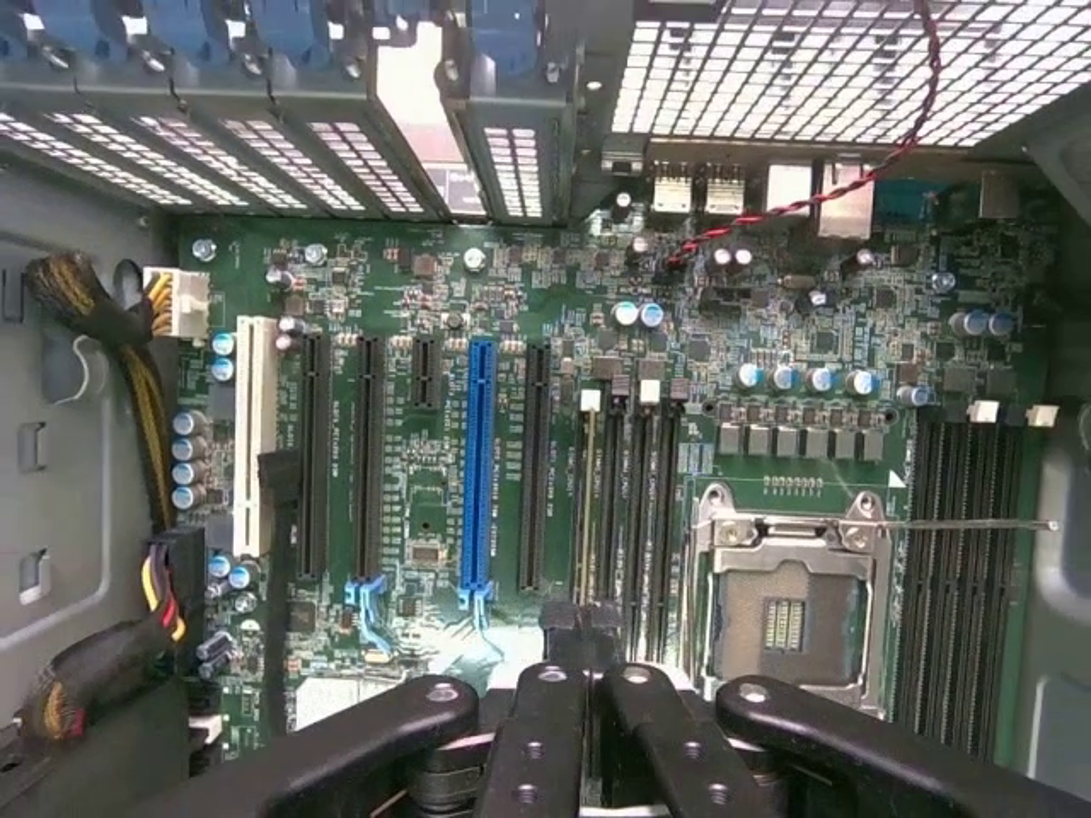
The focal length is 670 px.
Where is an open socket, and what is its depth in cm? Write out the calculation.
Position in the image: (793, 622)
Endpoints: (688, 591), (887, 605)
Apparent size = sqrt((887 - 688)^2 + (605 - 591)^2) = 199 px
Actual size ≈ 7.4 cm
Depth = focal length * actual size / apparent size = 670 * 7.4 / 199 = 24.9 cm
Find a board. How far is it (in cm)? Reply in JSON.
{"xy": [411, 341], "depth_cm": 23.8}
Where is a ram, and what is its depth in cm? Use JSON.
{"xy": [585, 501], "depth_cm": 24.6}
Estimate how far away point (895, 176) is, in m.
0.224
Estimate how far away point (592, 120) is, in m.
0.193
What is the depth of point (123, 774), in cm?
20.0
